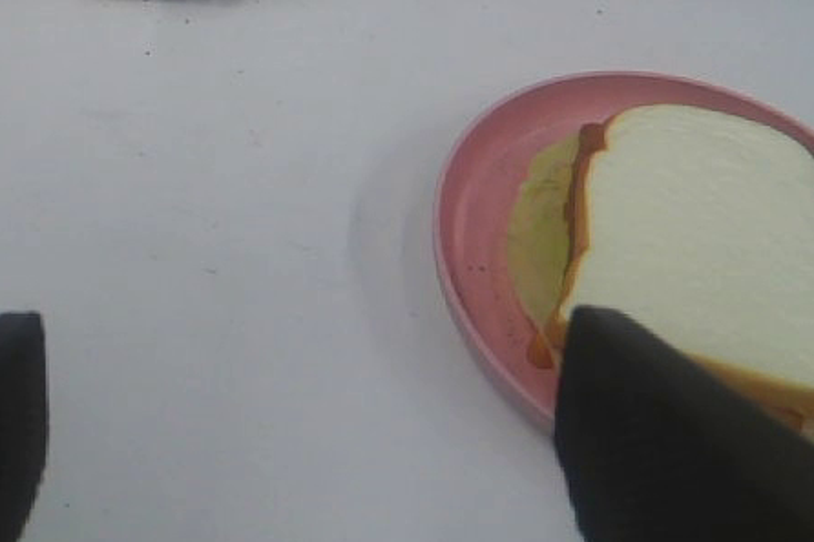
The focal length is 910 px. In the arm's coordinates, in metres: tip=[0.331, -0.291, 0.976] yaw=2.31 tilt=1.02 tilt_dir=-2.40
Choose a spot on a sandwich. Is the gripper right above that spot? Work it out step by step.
Sandwich: pixel (703, 247)
Spot straight below the gripper: below the image
Error right in the image ~ 0.163 m
Error up in the image ~ 0.137 m
Image right, in the arm's axes = (cos(yaw), sin(yaw)) = (cos(2.31), sin(2.31)) = (-0.674, 0.739)
Image up, in the arm's axes = (-sin(yaw), cos(yaw)) = (-0.739, -0.674)
Move = error right * image right + error up * image up = 0.163 * (-0.674, 0.739) + 0.137 * (-0.739, -0.674) = (-0.211, 0.028) m
Goal = tip + move = (0.331, -0.291) + (-0.211, 0.028) = (0.120, -0.263) m
Distance to move = sqrt((-0.211)**2 + 0.028**2) = 0.213 m
Lined up (within 0.02 m)? 0.213 >= 0.02, so no
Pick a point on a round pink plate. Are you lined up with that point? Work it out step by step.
Round pink plate: pixel (477, 208)
Spot straight below the gripper: below the image
Error right in the image ~ 0.087 m
Error up in the image ~ 0.183 m
Image right, in the arm's axes = (cos(yaw), sin(yaw)) = (cos(2.31), sin(2.31)) = (-0.674, 0.739)
Image up, in the arm's axes = (-sin(yaw), cos(yaw)) = (-0.739, -0.674)
Move = error right * image right + error up * image up = 0.087 * (-0.674, 0.739) + 0.183 * (-0.739, -0.674) = (-0.194, -0.059) m
Goal = tip + move = (0.331, -0.291) + (-0.194, -0.059) = (0.137, -0.350) m
Distance to move = sqrt((-0.194)**2 + (-0.059)**2) = 0.203 m
Lined up (within 0.02 m)? 0.203 >= 0.02, so no
